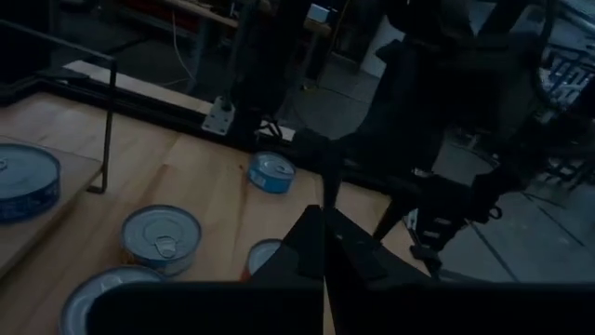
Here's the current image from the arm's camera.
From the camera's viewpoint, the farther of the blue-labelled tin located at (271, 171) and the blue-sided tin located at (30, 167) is the blue-labelled tin.
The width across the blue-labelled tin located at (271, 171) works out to 3.1 in.
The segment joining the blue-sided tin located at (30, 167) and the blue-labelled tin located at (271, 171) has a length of 12.7 in.
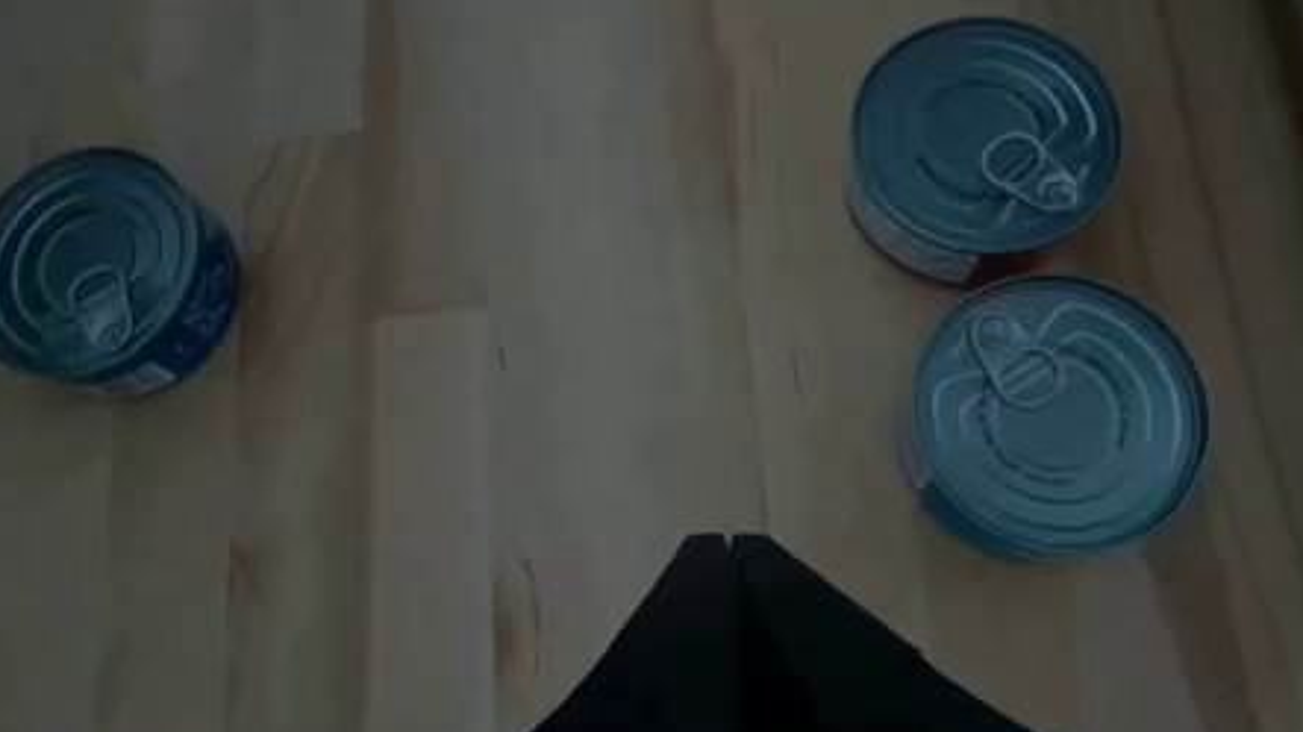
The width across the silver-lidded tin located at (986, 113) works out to 3.5 in.
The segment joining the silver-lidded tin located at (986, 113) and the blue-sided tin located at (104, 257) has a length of 11.9 in.
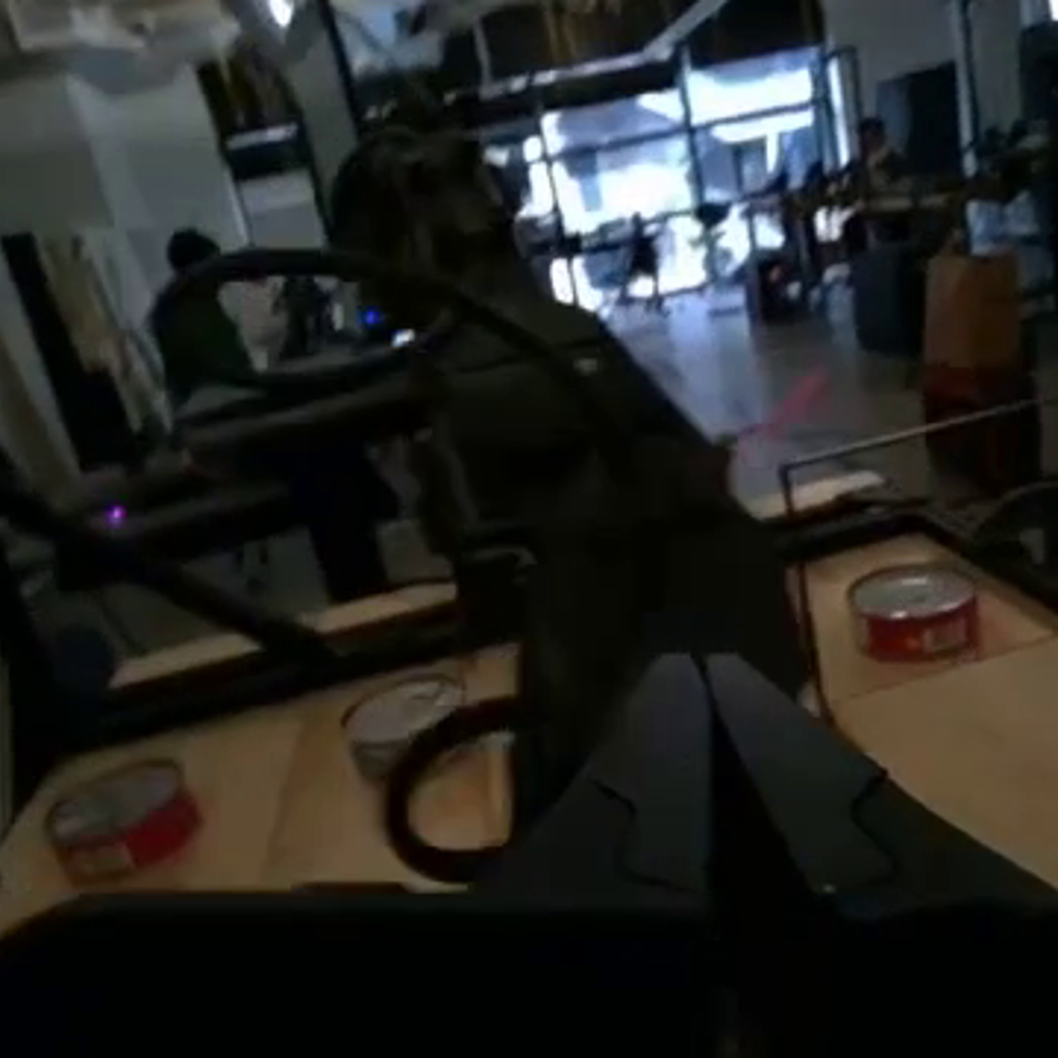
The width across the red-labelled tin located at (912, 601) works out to 3.1 in.
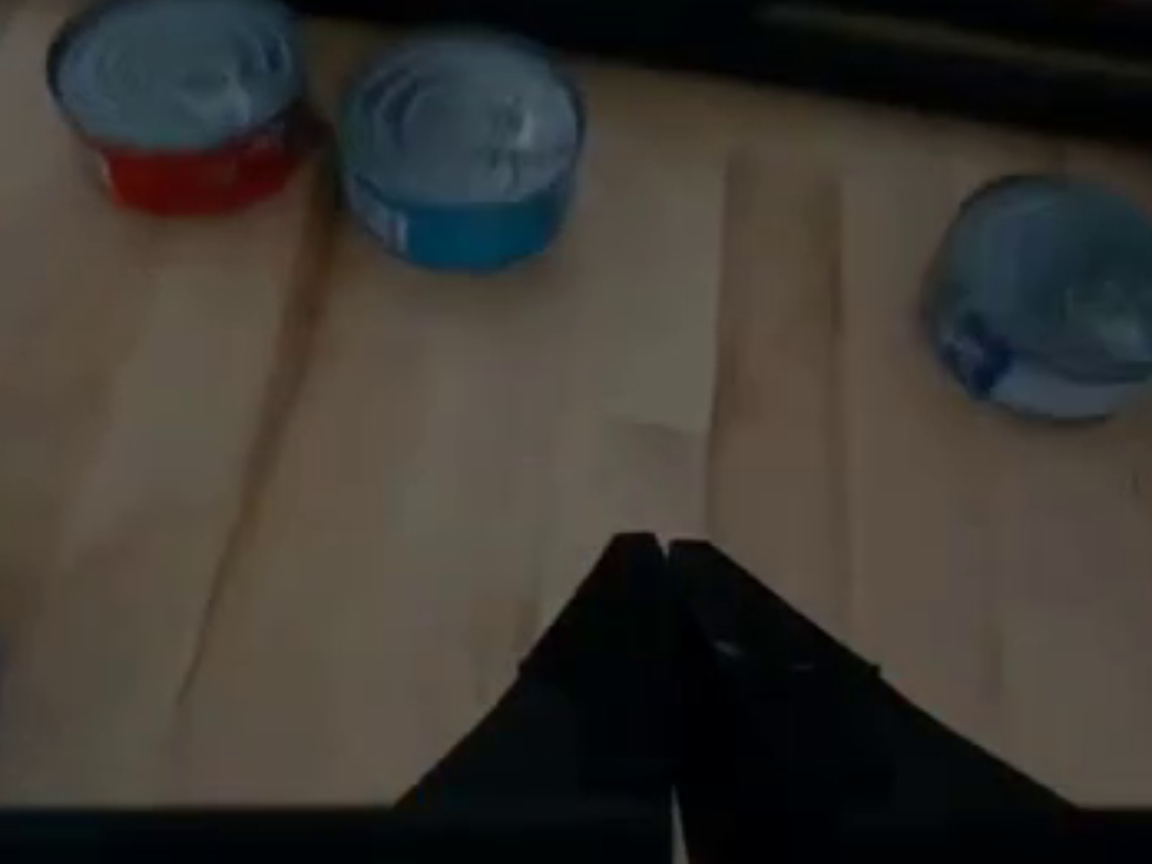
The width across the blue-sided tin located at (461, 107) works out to 3.1 in.
